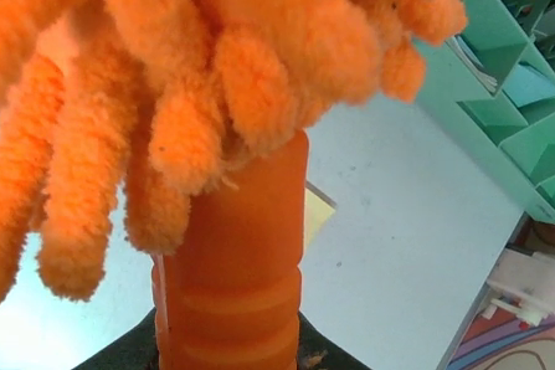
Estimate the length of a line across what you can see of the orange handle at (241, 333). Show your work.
Actual size ≈ 2.4 cm
Opposite edges: (156, 329), (297, 336)
Size in pixels = √((297 − 156)² + (336 − 329)²) = 141 px
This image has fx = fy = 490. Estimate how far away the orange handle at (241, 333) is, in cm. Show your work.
Distance from the camera = focal length × actual size ÷ size in pixels = 490 × 2.4 ÷ 141 = 8.3 cm
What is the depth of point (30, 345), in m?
0.413
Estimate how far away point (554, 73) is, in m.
0.455
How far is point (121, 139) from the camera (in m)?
0.061
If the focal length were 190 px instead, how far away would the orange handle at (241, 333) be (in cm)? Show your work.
Distance from the camera = focal length × actual size ÷ size in pixels = 190 × 2.4 ÷ 141 = 3.2 cm
